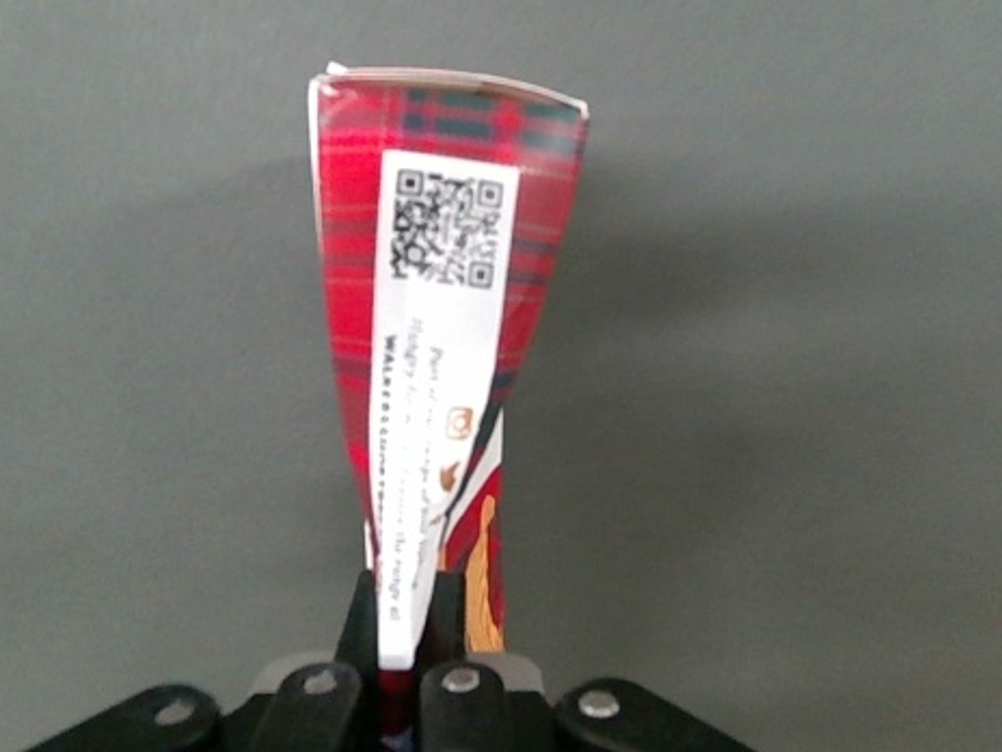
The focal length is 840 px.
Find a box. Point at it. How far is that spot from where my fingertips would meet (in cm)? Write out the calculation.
Where the fingertips would meet: pixel (404, 606), depth ≈ 16.3 cm
Box: pixel (450, 329), depth ≈ 12.3 cm
Ahead = object depth − fingertip depth = 12.3 − 16.3 = -4.0 cm
Right of the fingertips ≈ 1.0 cm
Down from the fingertips ≈ -5.4 cm
Distance = √(ahead² + right² + down²) = √((-4.0)² + 1.0² + (-5.4)²) = 6.8 cm
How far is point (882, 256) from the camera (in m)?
0.258
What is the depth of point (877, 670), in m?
0.296
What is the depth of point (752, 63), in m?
0.243
